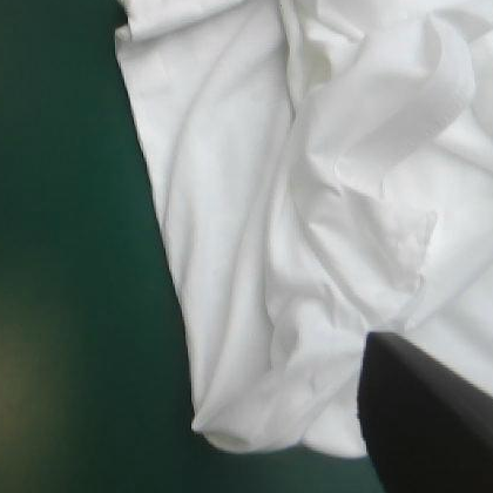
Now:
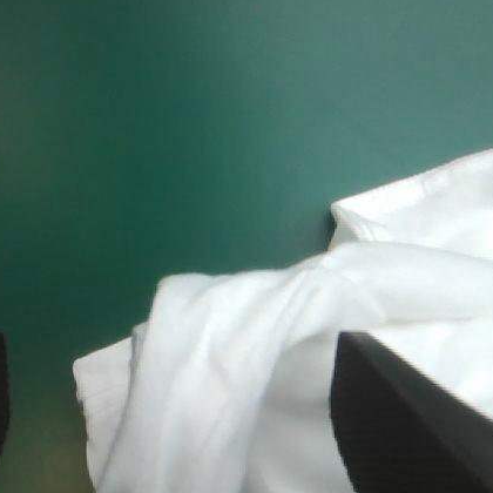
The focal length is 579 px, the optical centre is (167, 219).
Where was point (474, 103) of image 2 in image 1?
out of view
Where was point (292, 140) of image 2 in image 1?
out of view
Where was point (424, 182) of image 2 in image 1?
out of view
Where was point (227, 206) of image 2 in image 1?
out of view
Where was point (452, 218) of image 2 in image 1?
out of view
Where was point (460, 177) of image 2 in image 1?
out of view
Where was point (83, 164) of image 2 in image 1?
out of view
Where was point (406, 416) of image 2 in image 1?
on the gripper
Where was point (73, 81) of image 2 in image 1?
out of view
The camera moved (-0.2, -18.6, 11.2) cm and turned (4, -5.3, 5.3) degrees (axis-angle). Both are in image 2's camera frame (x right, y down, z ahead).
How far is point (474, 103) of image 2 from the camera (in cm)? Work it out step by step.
Same point in image 1: out of view, so can't triangulate
Depth by eye ≈ 23.0 cm
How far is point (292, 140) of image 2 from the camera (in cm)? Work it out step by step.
Same point in image 1: out of view, so can't triangulate
Depth by eye ≈ 24.2 cm
